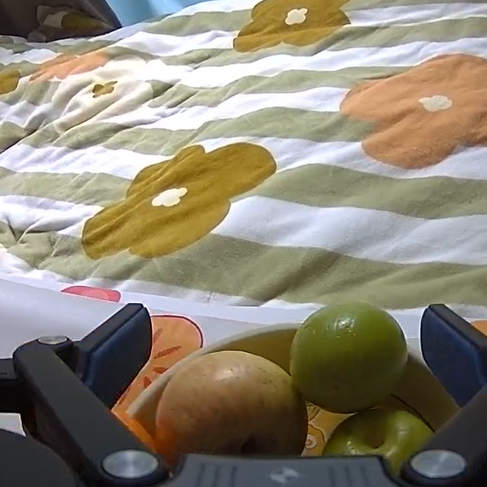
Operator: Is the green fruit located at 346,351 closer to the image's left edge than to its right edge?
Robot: No.
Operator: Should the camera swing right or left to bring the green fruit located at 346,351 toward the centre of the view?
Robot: Right.
